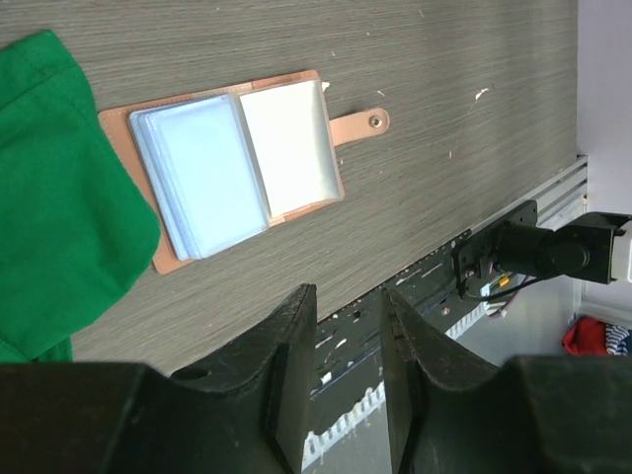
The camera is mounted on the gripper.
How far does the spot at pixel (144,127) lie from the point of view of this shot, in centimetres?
25.8 cm.
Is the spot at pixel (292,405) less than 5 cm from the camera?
No.
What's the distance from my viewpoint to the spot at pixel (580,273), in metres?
0.441 m.
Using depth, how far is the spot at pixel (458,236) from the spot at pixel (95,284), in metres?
0.386 m.
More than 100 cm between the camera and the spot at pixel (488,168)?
No.
